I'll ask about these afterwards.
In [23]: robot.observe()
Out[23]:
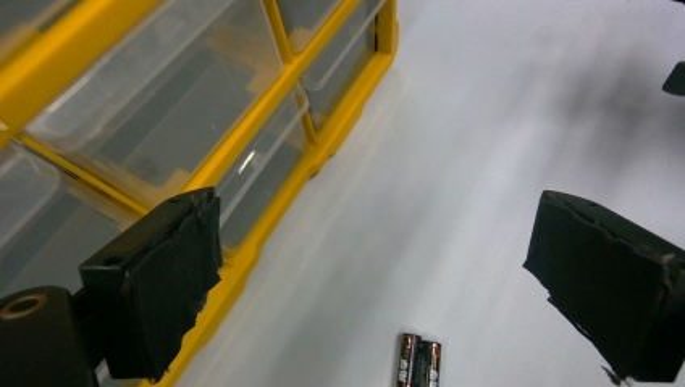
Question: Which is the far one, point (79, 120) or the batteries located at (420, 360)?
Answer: the batteries located at (420, 360)

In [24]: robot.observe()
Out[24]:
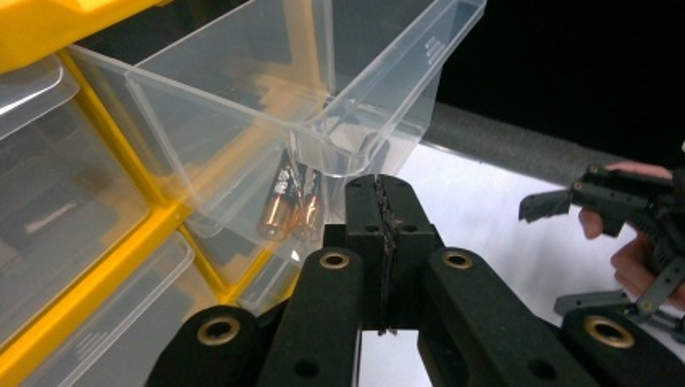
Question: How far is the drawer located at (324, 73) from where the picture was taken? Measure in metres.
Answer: 0.207m

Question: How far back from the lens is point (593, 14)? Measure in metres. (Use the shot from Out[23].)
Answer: 0.368m

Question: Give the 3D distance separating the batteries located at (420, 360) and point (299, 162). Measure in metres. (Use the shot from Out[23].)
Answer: 0.178m

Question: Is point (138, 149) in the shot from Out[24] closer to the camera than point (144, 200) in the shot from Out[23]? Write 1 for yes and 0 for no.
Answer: 1

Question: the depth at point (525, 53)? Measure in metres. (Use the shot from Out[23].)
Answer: 0.355m

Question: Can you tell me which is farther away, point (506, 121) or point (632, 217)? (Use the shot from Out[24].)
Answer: point (506, 121)

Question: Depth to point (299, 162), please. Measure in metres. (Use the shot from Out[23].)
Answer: 0.298m

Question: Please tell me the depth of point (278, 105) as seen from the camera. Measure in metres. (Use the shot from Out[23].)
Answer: 0.222m

